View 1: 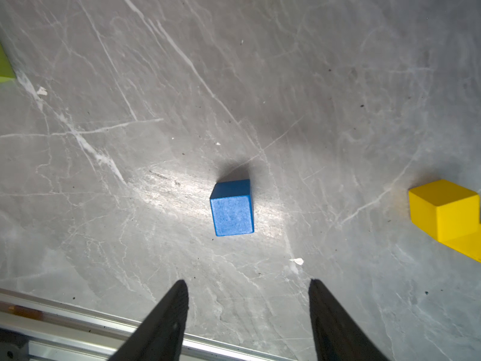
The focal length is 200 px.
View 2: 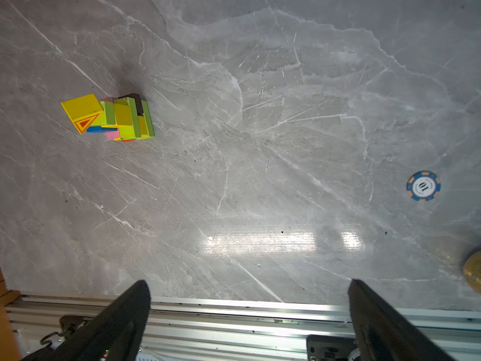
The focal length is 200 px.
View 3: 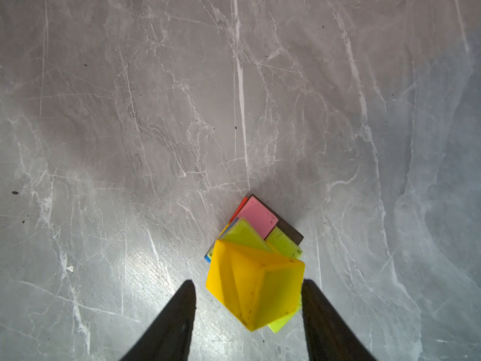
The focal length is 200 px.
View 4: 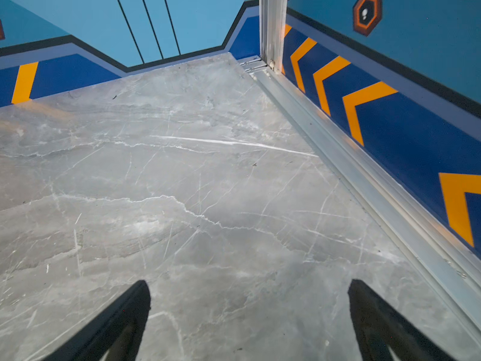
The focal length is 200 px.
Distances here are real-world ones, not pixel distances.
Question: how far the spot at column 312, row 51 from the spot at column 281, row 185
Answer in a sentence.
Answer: The direct distance between the spot at column 312, row 51 and the spot at column 281, row 185 works out to 26.7 centimeters.

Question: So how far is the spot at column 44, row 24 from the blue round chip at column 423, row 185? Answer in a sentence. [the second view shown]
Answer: From the spot at column 44, row 24 to the blue round chip at column 423, row 185 it is 71.1 centimeters.

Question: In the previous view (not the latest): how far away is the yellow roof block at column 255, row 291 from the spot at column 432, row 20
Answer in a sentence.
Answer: In the real scene, the spot at column 432, row 20 and the yellow roof block at column 255, row 291 are separated by 30.5 centimeters, point to point.

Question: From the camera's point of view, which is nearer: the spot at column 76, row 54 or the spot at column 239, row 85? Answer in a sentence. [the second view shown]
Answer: Of the spot at column 76, row 54 and the spot at column 239, row 85, the lower depth value goes to the spot at column 239, row 85.

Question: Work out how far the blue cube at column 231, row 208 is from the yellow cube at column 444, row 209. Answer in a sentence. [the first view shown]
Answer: The distance from the blue cube at column 231, row 208 to the yellow cube at column 444, row 209 is 15.5 centimeters.

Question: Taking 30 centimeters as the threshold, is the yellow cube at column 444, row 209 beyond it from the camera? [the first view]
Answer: No.

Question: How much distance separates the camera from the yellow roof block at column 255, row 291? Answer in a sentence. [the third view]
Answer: The yellow roof block at column 255, row 291 has a depth from the camera of 9.6 centimeters.

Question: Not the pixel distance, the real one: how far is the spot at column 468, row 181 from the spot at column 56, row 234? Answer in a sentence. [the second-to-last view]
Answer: Measured in 3D, the distance from the spot at column 468, row 181 to the spot at column 56, row 234 is 43.6 centimeters.

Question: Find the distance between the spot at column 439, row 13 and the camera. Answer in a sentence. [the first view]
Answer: From where the picture was taken, the spot at column 439, row 13 is about 12.8 centimeters away.

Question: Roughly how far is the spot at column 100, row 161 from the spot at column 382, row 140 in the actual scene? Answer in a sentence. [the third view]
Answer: The direct distance between the spot at column 100, row 161 and the spot at column 382, row 140 works out to 30.1 centimeters.

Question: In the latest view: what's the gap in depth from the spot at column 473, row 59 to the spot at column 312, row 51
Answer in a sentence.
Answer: Along the optical axis, the spot at column 312, row 51 lies beyond the spot at column 473, row 59 by 18.5 centimeters.

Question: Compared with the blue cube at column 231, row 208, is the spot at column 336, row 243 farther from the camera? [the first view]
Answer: Yes.

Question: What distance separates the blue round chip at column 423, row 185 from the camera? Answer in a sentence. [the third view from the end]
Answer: The blue round chip at column 423, row 185 sits 27.6 centimeters from the camera.

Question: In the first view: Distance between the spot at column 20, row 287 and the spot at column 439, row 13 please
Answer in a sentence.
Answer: Measured point to point, the spot at column 20, row 287 and the spot at column 439, row 13 are 42.6 centimeters apart.

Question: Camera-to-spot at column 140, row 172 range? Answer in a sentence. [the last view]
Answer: From the lens, the spot at column 140, row 172 is about 25.5 centimeters away.

